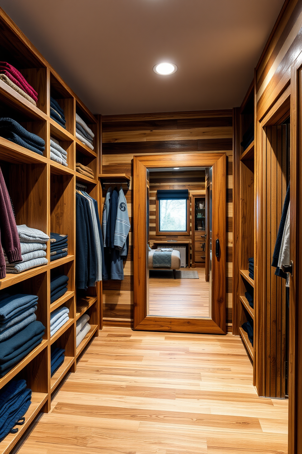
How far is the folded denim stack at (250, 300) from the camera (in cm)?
271.3
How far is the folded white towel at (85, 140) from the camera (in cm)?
276.8
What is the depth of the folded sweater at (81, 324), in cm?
276.6
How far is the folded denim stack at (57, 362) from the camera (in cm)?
220.5
